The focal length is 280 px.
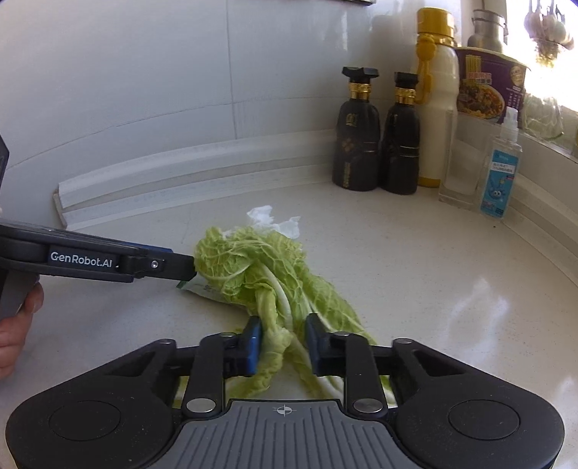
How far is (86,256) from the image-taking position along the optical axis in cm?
10.0

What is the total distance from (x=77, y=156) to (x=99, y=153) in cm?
3.1

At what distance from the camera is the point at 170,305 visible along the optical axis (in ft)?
0.606

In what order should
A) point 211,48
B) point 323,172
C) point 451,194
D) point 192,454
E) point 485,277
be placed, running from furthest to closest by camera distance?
point 323,172 → point 451,194 → point 211,48 → point 485,277 → point 192,454

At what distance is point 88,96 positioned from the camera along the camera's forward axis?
247mm

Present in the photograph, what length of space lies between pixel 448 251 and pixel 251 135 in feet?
0.842

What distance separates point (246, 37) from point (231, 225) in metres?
0.220

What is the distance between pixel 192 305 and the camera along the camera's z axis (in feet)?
0.611

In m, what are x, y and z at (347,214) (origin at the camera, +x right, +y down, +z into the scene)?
(0.061, -0.021, 0.294)

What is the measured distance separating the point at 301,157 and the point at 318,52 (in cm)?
14.1

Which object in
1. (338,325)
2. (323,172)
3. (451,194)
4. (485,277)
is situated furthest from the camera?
(323,172)

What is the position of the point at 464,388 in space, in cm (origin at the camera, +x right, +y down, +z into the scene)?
(4.3, 3.7, 5.4)

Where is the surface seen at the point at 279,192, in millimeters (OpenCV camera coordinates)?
(-12, -50, 342)

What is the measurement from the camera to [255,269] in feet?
0.454

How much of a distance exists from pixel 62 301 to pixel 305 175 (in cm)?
30.7

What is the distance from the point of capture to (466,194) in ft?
0.997

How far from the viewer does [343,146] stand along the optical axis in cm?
32.8

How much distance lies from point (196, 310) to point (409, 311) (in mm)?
143

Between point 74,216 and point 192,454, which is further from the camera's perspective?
point 74,216

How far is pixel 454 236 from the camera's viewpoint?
25.8 cm

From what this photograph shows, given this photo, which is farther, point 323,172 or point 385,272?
point 323,172

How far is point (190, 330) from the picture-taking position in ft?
0.547

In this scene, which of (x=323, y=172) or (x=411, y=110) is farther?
(x=323, y=172)
